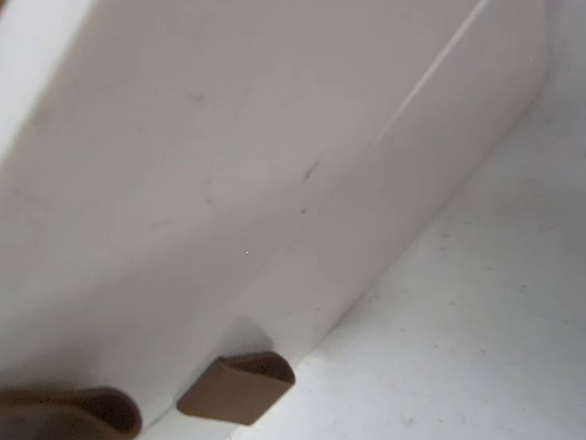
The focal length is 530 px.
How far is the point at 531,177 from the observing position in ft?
0.578

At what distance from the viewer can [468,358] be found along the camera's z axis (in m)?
0.177

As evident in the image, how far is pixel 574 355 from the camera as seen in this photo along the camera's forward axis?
167 mm

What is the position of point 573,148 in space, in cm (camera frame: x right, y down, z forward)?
(8.2, -2.0, 17.2)

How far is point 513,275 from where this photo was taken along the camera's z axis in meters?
0.175

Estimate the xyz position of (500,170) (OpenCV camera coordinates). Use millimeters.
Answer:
(64, -15, 180)

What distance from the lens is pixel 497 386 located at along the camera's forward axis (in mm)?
174

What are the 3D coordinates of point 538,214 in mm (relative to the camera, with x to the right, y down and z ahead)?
(73, -2, 174)

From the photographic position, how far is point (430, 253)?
0.607 ft

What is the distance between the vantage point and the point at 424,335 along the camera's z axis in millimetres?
184

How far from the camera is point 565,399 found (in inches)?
6.53

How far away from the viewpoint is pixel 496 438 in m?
0.172
